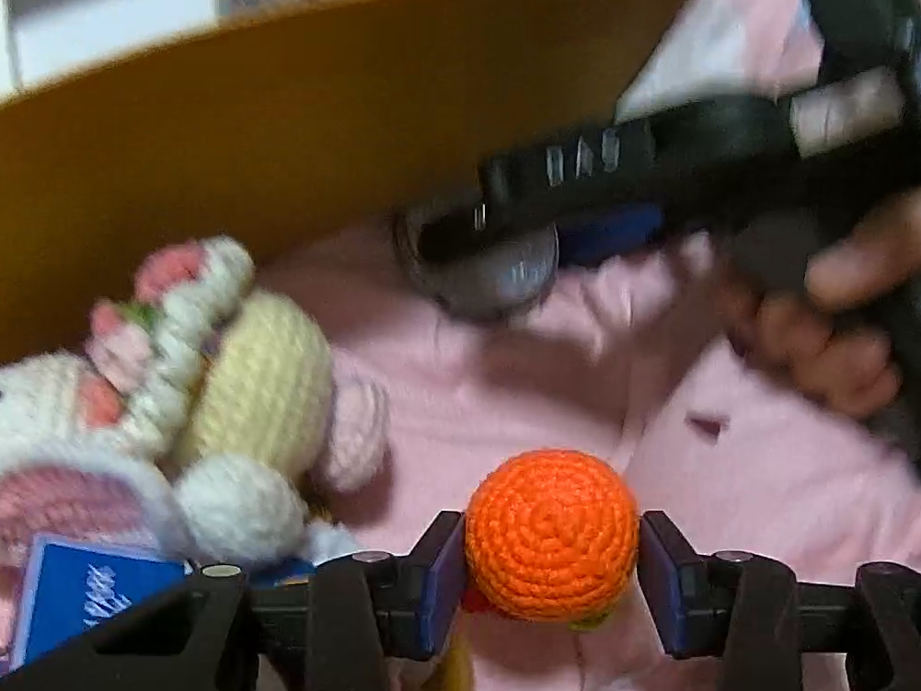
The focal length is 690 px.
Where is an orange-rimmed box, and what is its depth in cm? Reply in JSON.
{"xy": [156, 105], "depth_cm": 14.0}
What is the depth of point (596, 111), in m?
0.284
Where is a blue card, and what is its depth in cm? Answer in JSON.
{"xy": [74, 587], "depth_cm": 11.3}
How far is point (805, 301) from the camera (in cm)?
20.1
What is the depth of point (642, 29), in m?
0.240
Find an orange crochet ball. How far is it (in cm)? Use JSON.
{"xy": [550, 524], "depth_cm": 12.7}
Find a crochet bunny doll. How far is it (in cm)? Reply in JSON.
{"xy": [192, 417], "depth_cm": 14.4}
